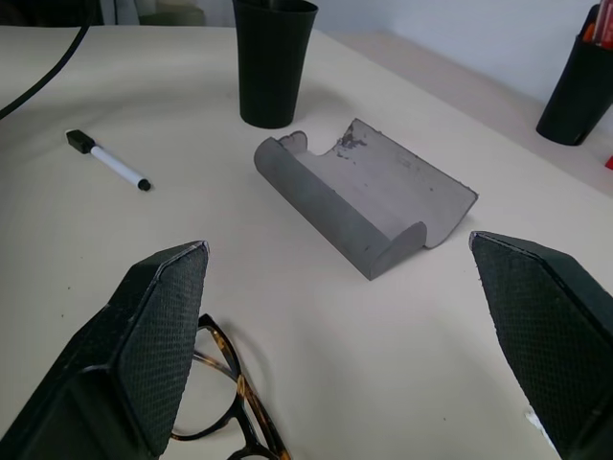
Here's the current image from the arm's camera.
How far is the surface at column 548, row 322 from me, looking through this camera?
7.0 cm
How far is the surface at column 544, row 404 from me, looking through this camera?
7.1 cm
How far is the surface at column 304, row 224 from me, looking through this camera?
29.3 cm
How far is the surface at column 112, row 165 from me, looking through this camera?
31.0 cm
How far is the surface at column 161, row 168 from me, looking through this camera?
32.6 cm
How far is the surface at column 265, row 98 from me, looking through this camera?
37.8 cm
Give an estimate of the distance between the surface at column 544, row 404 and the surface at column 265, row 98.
35.8 cm
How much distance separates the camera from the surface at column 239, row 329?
21.4 cm
